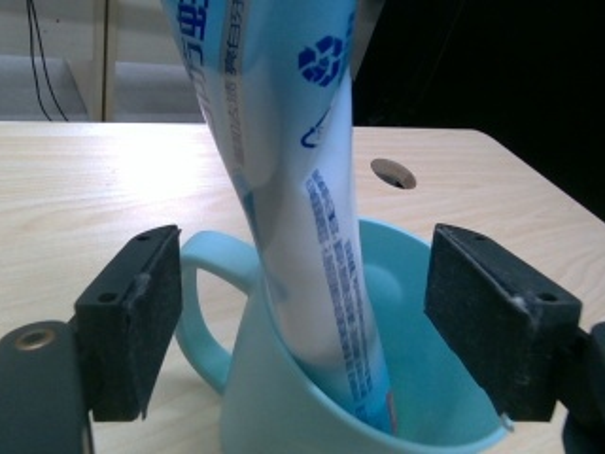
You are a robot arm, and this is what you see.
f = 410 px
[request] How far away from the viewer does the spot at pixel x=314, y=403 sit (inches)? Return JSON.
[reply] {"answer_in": 4.1}
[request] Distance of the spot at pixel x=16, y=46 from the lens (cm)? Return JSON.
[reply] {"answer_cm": 104.4}
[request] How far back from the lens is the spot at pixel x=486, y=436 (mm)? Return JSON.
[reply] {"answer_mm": 95}
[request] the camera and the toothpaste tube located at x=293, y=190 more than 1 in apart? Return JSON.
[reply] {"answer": true}
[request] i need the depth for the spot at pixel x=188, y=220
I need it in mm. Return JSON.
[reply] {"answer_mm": 272}
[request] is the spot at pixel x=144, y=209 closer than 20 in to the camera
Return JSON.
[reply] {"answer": true}
